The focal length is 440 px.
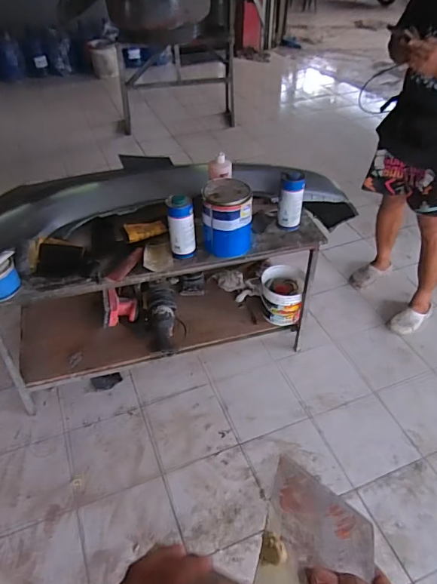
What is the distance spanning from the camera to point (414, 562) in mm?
1311

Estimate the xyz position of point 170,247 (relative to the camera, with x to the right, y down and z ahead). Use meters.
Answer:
(-0.162, -0.150, 1.487)

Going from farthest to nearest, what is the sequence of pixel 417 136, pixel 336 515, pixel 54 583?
pixel 417 136
pixel 54 583
pixel 336 515

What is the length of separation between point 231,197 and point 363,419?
970mm

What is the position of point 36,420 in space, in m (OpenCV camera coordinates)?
(-0.683, 0.482, 1.645)

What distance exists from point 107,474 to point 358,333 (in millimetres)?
1181

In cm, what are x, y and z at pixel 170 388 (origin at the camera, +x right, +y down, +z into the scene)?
(-19.2, 38.9, 176.2)

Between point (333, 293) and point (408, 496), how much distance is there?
941mm

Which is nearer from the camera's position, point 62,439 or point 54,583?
point 54,583

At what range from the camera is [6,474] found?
1.502 metres

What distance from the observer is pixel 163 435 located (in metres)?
1.615

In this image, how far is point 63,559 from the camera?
131.7cm

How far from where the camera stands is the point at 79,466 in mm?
1529

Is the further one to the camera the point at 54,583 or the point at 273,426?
the point at 273,426

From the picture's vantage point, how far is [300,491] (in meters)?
0.361

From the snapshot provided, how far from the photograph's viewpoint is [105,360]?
1.729 metres

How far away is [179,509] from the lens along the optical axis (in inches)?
56.12

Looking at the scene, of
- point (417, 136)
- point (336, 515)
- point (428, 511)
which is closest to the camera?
point (336, 515)

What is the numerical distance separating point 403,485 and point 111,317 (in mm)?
1220

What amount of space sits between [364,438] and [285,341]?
495mm

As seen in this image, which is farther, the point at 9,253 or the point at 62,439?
the point at 62,439

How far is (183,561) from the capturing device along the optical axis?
38.5cm

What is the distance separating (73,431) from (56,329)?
391 mm
